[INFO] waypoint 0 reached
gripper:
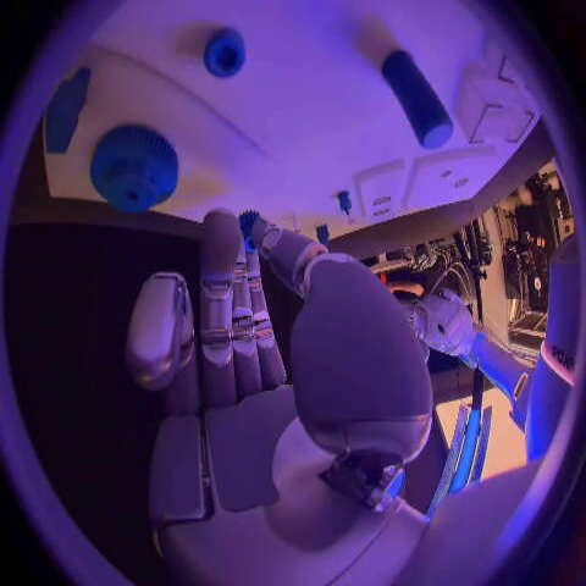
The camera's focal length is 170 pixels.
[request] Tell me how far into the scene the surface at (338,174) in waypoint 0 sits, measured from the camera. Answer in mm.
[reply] 135
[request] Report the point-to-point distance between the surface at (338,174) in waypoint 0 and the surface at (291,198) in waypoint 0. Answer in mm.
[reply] 53
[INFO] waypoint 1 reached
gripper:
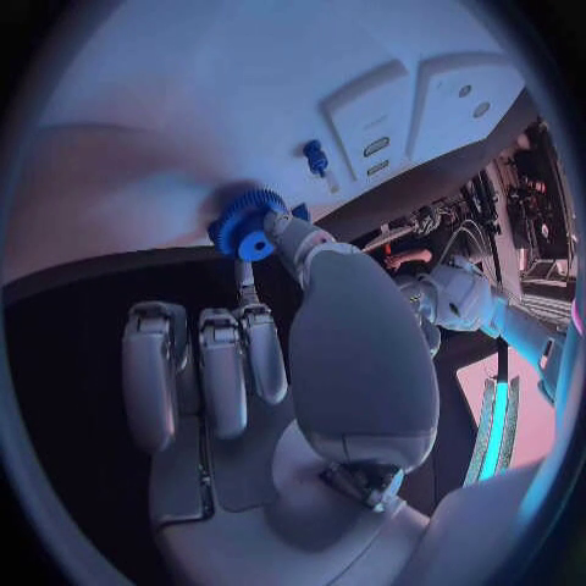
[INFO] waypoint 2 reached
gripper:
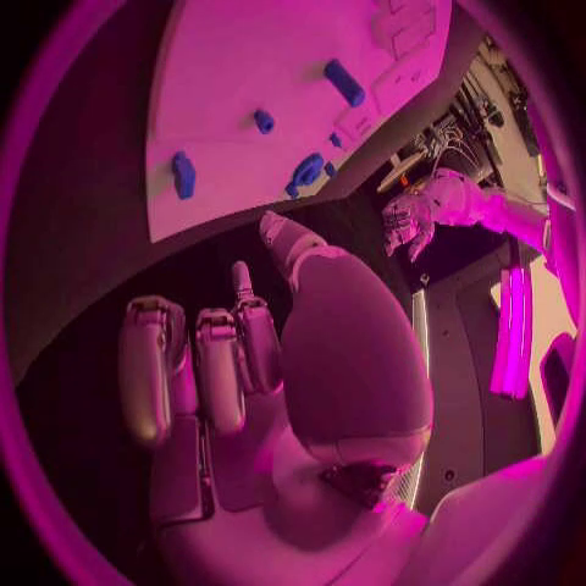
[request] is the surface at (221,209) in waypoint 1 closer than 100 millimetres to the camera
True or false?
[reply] false
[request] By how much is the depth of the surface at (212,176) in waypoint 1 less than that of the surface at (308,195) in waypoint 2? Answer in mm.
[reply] 299
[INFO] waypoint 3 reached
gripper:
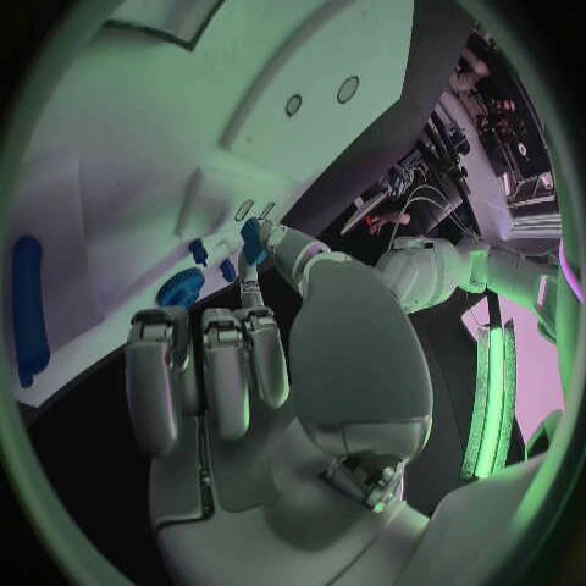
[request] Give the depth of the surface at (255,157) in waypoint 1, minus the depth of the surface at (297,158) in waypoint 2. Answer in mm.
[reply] -120
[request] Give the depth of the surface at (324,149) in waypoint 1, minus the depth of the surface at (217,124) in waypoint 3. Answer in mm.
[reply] 39
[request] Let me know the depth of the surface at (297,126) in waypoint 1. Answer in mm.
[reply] 77
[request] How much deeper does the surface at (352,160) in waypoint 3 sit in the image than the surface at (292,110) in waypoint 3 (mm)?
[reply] 138
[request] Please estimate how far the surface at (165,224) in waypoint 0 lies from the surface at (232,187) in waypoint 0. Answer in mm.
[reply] 96
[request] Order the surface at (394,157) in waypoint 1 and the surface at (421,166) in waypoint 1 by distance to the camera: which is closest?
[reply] surface at (394,157) in waypoint 1
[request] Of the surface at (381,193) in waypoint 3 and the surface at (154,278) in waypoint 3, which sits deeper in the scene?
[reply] surface at (381,193) in waypoint 3
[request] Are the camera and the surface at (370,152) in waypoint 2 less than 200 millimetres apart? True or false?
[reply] false
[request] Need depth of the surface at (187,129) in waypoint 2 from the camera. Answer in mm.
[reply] 75
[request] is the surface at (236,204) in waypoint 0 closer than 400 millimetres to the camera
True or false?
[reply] true
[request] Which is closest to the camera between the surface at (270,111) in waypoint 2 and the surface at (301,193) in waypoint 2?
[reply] surface at (270,111) in waypoint 2
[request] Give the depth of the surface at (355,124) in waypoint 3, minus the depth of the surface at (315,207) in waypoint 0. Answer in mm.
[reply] -60
